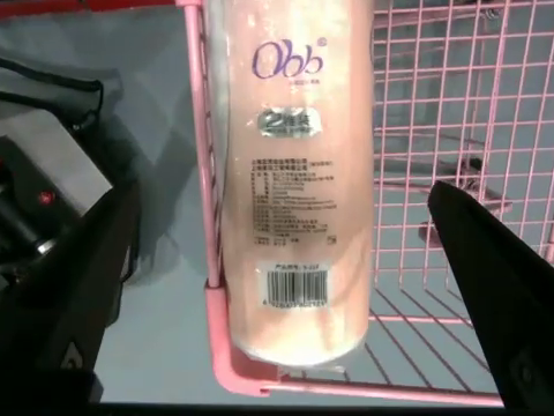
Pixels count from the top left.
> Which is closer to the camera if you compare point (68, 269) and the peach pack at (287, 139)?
Should be point (68, 269).
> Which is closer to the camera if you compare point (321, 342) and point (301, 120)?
Should be point (301, 120).
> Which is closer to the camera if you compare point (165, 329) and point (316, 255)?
Should be point (316, 255).
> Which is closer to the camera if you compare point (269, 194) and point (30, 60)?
Should be point (269, 194).
